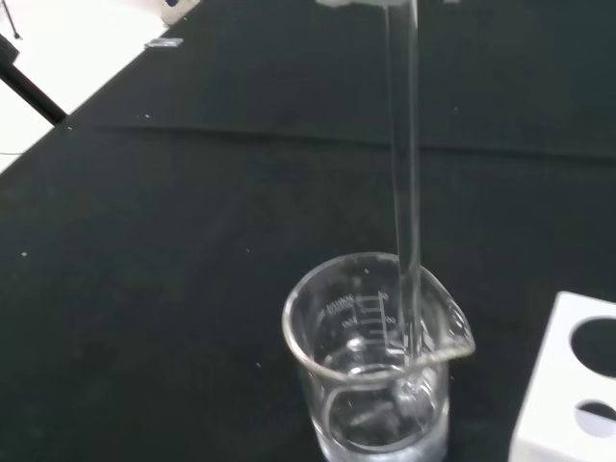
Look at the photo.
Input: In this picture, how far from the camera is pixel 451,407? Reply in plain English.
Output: The picture puts pixel 451,407 at a depth of 12.0in.
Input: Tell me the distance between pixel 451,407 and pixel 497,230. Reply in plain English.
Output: The real-world distance between pixel 451,407 and pixel 497,230 is approximately 5.4in.
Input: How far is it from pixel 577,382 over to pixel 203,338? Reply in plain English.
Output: The 3D distance between pixel 577,382 and pixel 203,338 comes to 8.7in.
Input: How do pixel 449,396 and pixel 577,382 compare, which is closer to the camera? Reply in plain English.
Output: Measured from the camera, the closer of pixel 449,396 and pixel 577,382 is pixel 577,382.
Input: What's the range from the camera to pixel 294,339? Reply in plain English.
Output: Along the camera's viewing axis, pixel 294,339 is 9.1in out.
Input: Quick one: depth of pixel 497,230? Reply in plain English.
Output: Judging by eye, pixel 497,230 is 15.5in from the camera.
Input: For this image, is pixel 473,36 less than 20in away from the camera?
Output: No.
